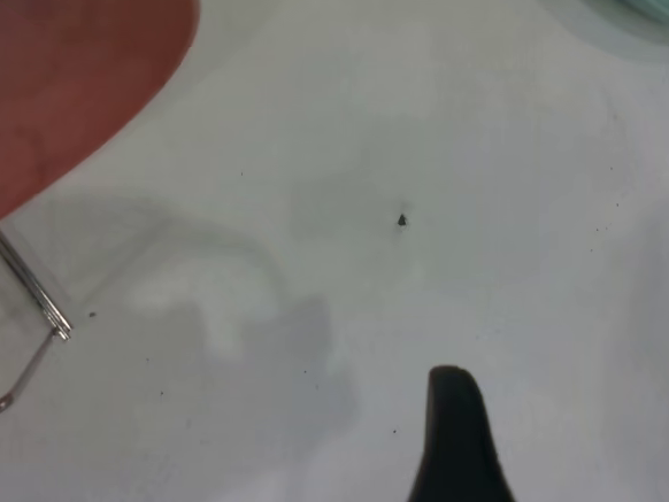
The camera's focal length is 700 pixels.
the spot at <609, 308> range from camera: 0.333 metres
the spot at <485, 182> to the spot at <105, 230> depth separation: 0.062 metres
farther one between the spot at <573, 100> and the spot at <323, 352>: the spot at <573, 100>
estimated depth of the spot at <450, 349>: 0.297 metres
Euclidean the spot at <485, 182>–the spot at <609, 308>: 0.089 metres
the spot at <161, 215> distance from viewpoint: 0.252 metres
